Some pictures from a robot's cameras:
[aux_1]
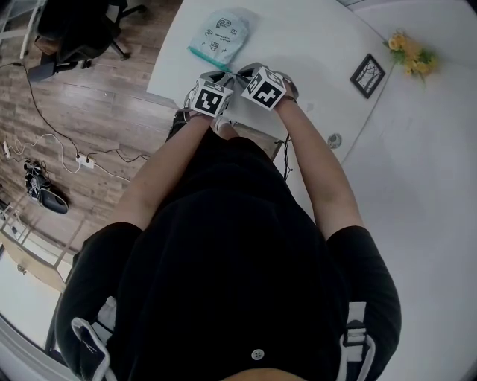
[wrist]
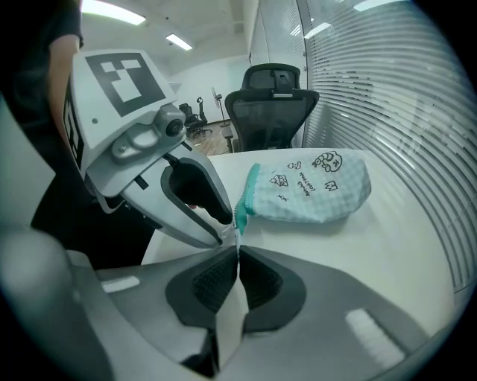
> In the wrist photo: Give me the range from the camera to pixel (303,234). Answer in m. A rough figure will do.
0.13 metres
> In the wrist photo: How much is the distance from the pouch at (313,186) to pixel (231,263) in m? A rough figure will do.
0.14 metres
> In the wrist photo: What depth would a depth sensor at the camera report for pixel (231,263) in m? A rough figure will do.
0.09 metres
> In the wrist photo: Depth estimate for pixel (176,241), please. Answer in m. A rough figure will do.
0.14 metres
